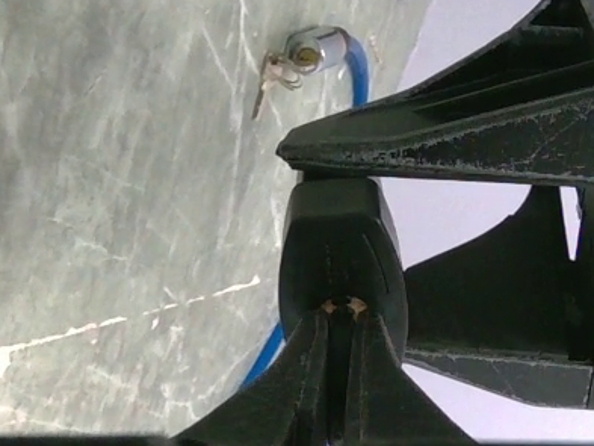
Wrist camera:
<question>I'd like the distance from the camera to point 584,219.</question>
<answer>0.191 meters</answer>
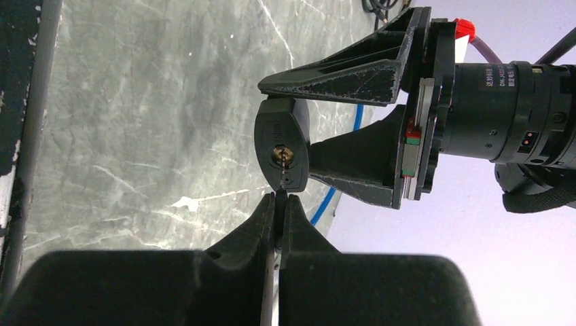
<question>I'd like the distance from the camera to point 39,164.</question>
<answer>0.155 meters</answer>
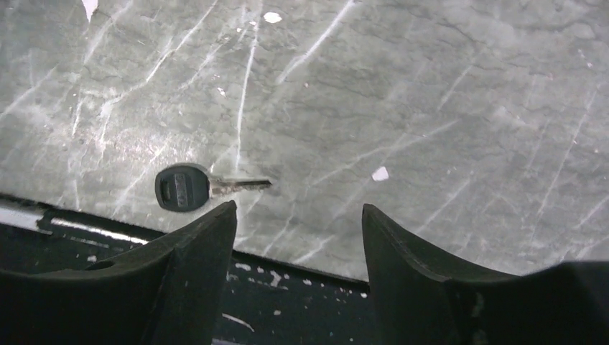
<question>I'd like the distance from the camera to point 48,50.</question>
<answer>0.153 meters</answer>
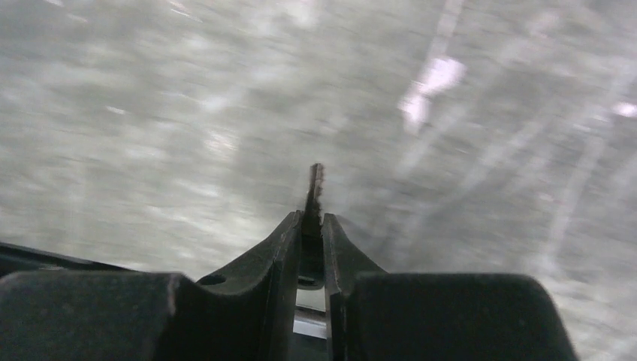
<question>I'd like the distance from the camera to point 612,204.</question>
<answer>0.148 meters</answer>
